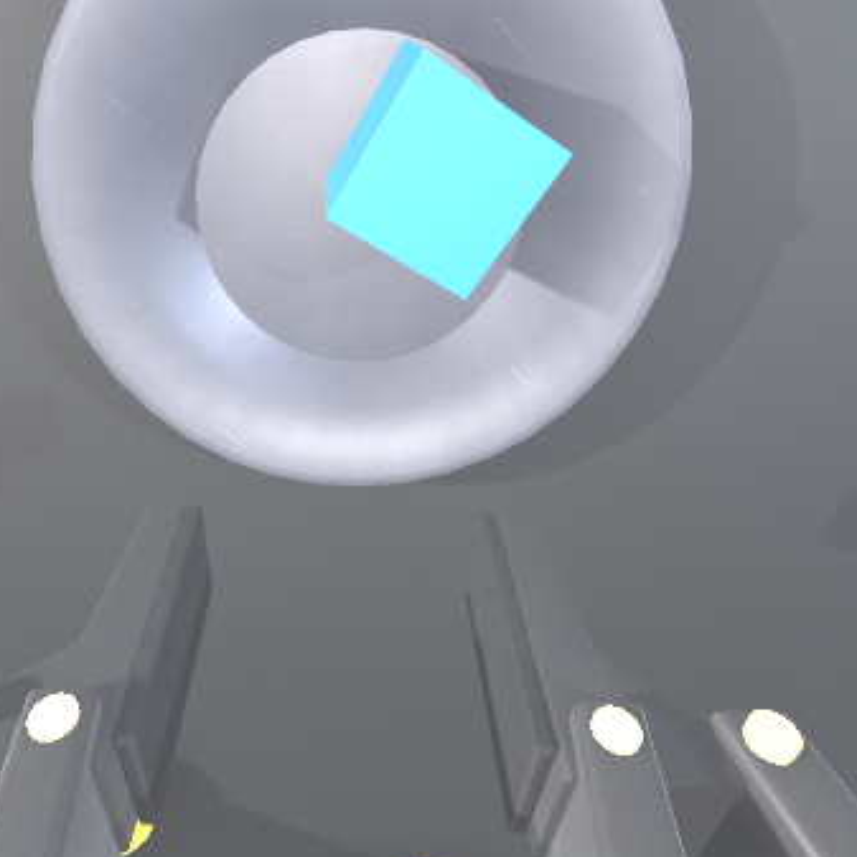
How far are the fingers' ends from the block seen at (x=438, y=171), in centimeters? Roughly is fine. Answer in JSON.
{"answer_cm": 7}
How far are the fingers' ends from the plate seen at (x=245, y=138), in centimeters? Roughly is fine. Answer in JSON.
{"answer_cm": 10}
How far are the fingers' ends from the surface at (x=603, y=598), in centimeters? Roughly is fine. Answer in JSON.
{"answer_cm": 18}
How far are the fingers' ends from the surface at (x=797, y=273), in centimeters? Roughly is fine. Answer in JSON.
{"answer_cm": 15}
